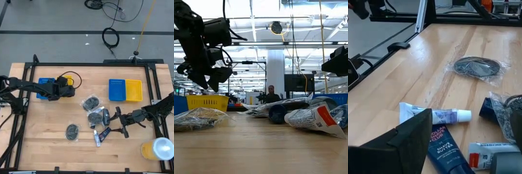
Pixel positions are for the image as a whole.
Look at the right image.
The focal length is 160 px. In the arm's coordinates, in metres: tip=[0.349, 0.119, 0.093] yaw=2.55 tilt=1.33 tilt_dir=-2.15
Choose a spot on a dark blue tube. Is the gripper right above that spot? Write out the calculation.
Dark blue tube: pixel (440, 144)
Where the gripper would land: (470, 169)
Offset right in the image ≈ -0.031 m
Offset up in the image ≈ 0.026 m
Image right, in the arm's axes = (cos(yaw), sin(yaw)) = (cos(2.55), sin(2.55)) = (-0.830, 0.558)
Image up, in the arm's axes = (-sin(yaw), cos(yaw)) = (-0.558, -0.830)
Move = offset right × image right + offset up × image up = -0.031 × (-0.830, 0.558) + 0.026 × (-0.558, -0.830) = (0.011, -0.039) m
Goal = tip + move = (0.349, 0.119) + (0.011, -0.039) = (0.360, 0.080) m
Distance to move = √(0.011² + (-0.039)²) = 0.041 m
Lined up (within 0.02 m)? 0.041 ≥ 0.02, so no
